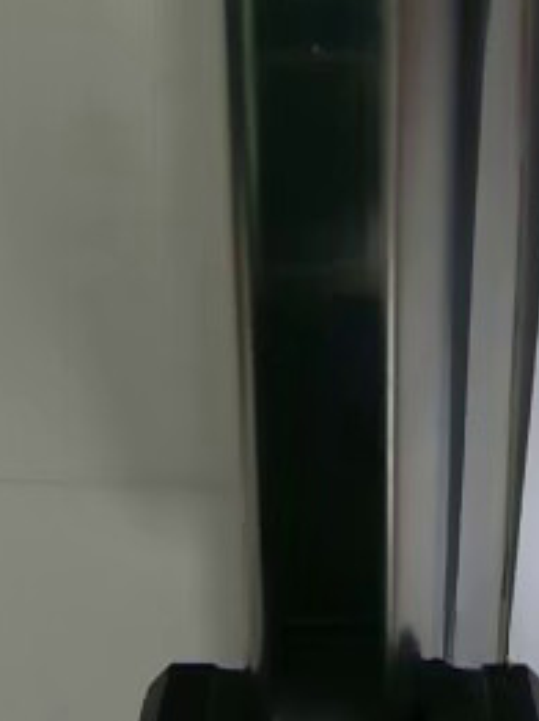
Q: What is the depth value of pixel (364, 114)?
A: 69 mm
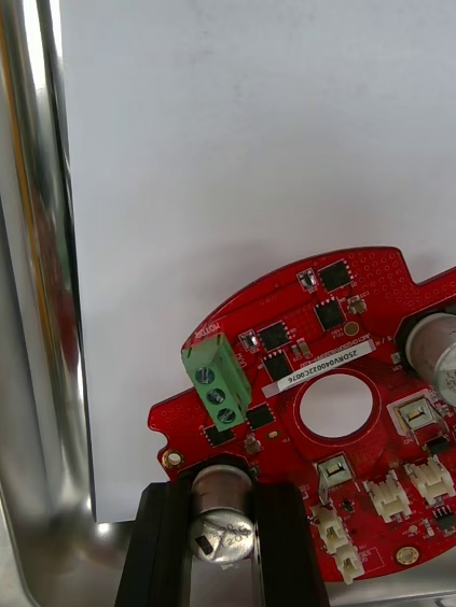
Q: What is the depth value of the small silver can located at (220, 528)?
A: 95 mm
